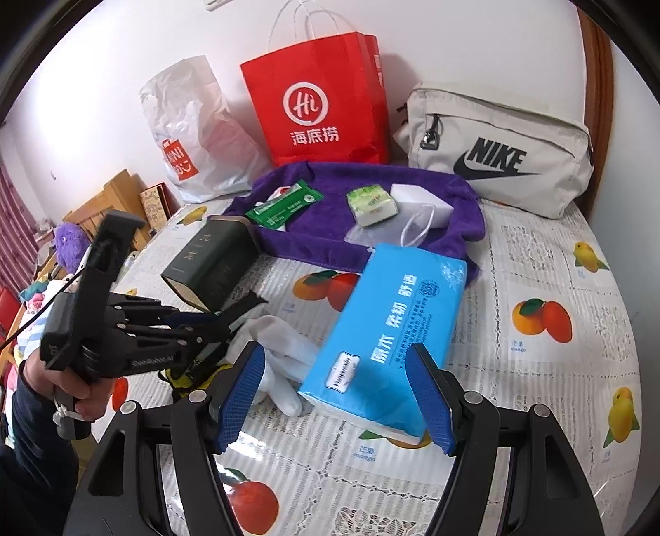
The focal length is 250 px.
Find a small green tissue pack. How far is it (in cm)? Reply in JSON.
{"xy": [371, 202], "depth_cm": 30.4}
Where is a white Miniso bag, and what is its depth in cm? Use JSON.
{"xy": [190, 136], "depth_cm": 36.5}
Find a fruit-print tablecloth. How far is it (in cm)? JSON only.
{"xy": [536, 371], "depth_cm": 17.1}
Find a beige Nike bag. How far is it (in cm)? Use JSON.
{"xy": [499, 153], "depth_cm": 28.4}
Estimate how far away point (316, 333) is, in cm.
25.2
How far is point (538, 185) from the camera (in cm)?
27.5
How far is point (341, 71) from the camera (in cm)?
29.7
